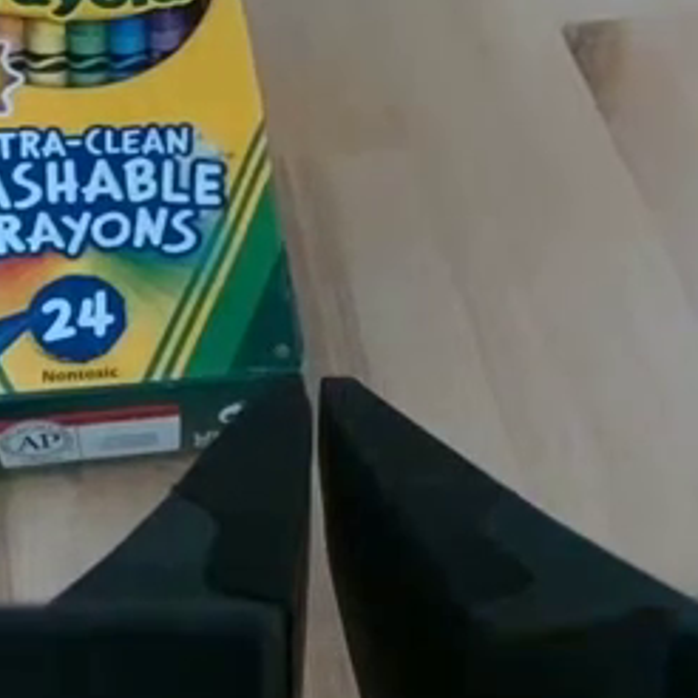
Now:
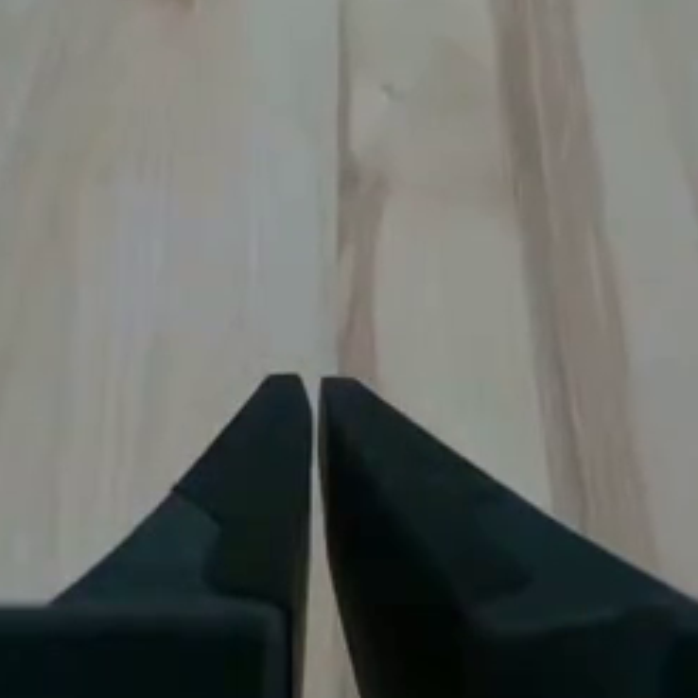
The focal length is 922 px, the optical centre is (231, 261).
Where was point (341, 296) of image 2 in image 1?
out of view
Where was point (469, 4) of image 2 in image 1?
hidden
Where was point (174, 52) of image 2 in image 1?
out of view
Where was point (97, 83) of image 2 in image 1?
out of view
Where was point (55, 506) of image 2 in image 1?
out of view
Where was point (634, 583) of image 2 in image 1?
on the gripper
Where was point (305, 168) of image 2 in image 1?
out of view
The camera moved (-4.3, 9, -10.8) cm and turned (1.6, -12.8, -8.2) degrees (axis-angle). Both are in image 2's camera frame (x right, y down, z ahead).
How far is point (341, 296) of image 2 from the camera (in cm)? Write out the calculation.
Same point in image 1: out of view, so can't triangulate
Estimated depth ≈ 23.3 cm
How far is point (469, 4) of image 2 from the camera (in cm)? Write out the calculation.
Same point in image 1: hidden, so can't triangulate
Estimated depth ≈ 28.8 cm
